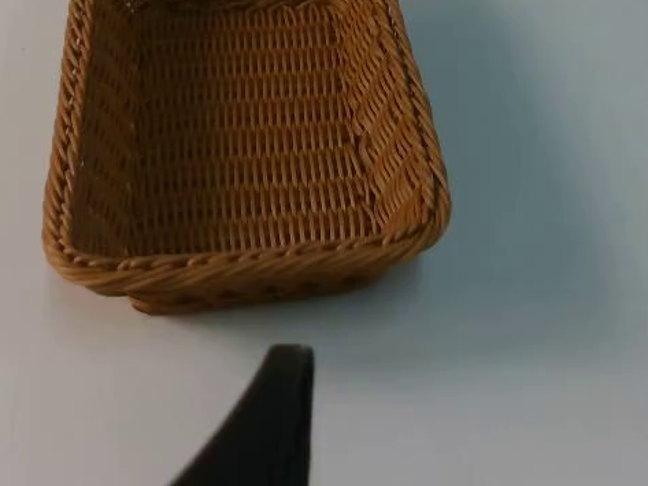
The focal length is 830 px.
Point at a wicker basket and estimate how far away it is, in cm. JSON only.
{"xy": [245, 111], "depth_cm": 53.3}
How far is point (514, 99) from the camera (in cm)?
55.2
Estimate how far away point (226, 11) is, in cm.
59.6
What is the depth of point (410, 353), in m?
0.428
